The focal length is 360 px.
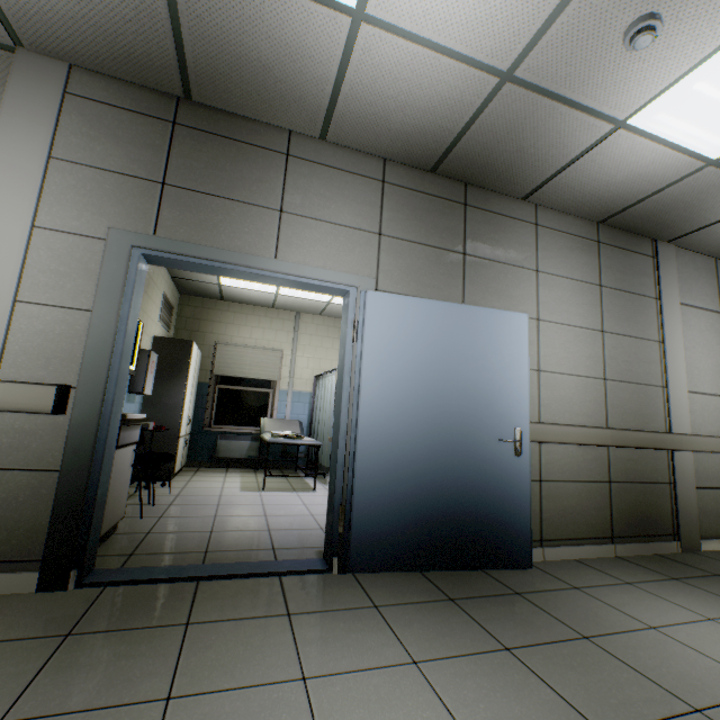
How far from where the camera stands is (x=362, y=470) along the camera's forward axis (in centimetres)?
257

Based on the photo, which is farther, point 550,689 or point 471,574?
point 471,574

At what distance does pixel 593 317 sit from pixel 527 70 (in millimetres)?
2347

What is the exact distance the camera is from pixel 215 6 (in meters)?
2.03

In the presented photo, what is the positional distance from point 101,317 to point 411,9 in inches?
100

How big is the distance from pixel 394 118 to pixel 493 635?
3.37 metres

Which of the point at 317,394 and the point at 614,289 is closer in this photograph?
the point at 614,289

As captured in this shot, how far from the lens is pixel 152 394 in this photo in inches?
211

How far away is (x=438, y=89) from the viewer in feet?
7.98

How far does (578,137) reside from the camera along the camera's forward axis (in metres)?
2.75

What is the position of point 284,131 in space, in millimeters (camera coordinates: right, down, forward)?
(-605, -1825, 2869)

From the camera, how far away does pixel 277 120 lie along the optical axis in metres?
2.78

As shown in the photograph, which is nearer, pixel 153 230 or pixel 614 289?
pixel 153 230

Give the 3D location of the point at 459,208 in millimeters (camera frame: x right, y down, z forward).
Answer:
(913, -1387, 3301)

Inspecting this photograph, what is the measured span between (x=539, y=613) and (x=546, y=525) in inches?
44.2

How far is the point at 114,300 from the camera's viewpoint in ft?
7.57

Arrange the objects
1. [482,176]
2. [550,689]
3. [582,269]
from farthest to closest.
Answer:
[582,269]
[482,176]
[550,689]

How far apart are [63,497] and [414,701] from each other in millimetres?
2115

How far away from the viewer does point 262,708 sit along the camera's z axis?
4.29ft

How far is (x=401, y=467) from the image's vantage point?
2.64 metres

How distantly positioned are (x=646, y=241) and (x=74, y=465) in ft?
18.4

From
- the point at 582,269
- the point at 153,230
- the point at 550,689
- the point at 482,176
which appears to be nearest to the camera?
the point at 550,689

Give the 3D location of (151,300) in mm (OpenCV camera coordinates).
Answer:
(-3034, -859, 5234)
